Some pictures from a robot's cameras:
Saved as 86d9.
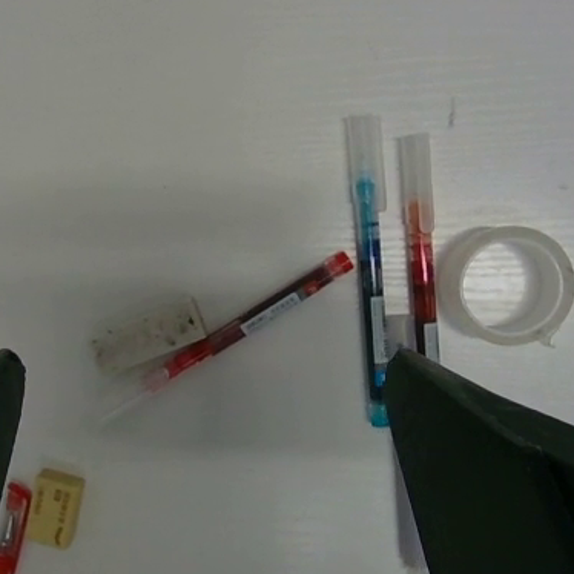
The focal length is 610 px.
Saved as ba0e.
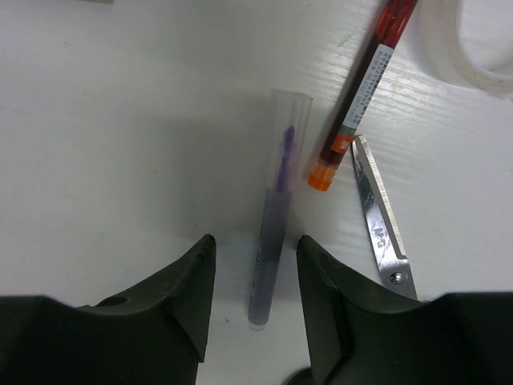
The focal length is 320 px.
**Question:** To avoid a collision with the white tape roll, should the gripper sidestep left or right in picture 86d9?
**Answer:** left

